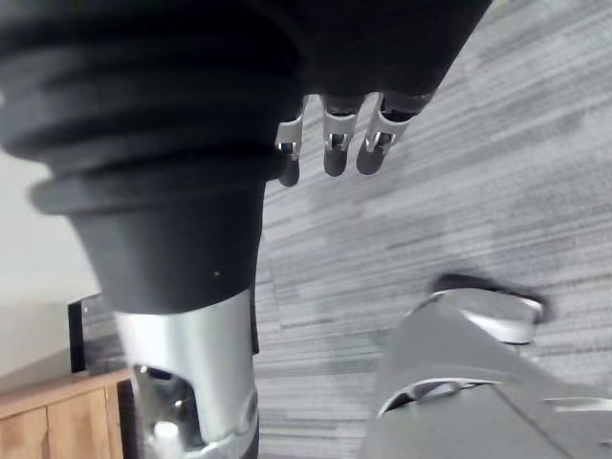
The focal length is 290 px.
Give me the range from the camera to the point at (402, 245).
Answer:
57.3 cm
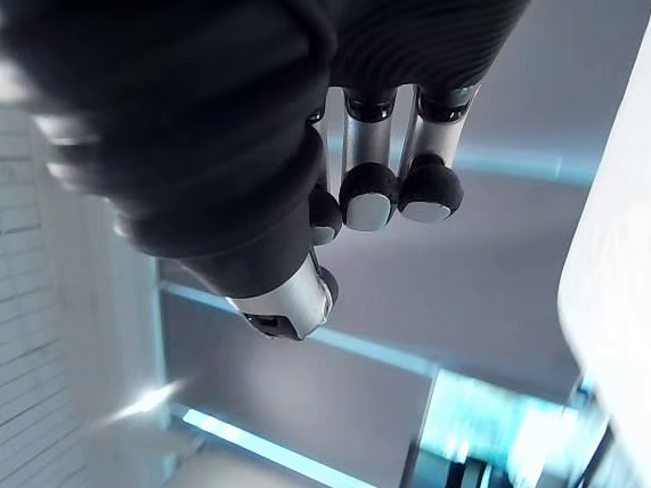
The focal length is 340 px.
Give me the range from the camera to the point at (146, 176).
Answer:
5.1 cm
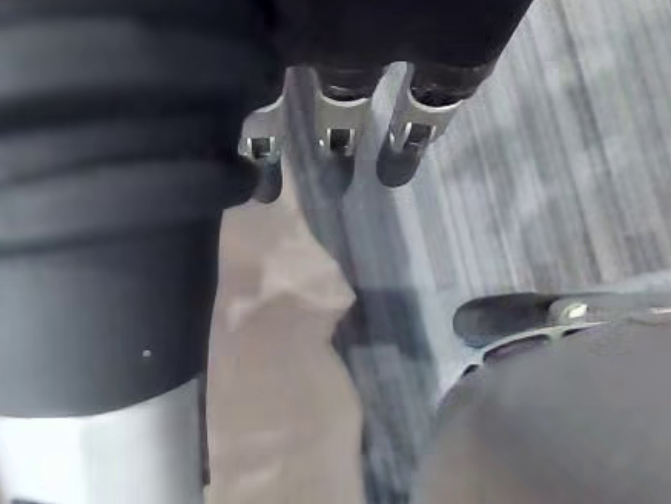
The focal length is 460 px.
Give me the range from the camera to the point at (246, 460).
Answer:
26.5 cm
